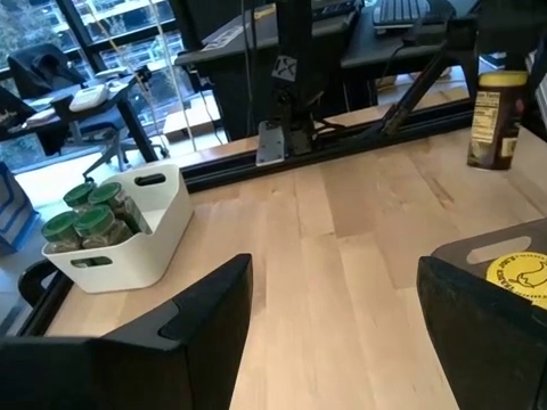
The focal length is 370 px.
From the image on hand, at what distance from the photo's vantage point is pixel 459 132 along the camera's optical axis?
0.600 m

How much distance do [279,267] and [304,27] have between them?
1.100 feet

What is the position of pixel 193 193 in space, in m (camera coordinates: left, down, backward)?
(0.143, -0.021, -0.669)

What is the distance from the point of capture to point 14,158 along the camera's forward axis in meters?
3.205

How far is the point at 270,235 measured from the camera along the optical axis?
51.5 cm

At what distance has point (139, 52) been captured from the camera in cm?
320.5

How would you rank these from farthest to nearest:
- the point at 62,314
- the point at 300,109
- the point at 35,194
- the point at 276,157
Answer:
1. the point at 35,194
2. the point at 276,157
3. the point at 300,109
4. the point at 62,314

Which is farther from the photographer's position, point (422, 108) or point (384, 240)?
point (422, 108)

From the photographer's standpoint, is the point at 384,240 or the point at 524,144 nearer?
the point at 384,240

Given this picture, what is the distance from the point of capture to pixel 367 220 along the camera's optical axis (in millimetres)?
485

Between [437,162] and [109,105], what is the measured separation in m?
1.763

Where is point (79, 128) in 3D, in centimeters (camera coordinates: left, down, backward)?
(147.8, -58.6, -288.0)

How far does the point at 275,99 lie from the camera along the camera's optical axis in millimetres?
581

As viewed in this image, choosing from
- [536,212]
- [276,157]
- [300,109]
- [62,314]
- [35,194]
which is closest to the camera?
[536,212]

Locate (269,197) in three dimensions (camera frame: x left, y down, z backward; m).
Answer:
(0.006, -0.012, -0.593)

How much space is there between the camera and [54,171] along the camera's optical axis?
11.112ft

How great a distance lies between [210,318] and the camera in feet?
0.229

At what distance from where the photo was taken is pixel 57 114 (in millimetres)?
1857

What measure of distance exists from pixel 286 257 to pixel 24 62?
299.4 cm

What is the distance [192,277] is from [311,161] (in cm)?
28.7

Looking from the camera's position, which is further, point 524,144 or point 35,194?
point 35,194

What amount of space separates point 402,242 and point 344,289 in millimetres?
97

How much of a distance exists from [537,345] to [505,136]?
1.373ft
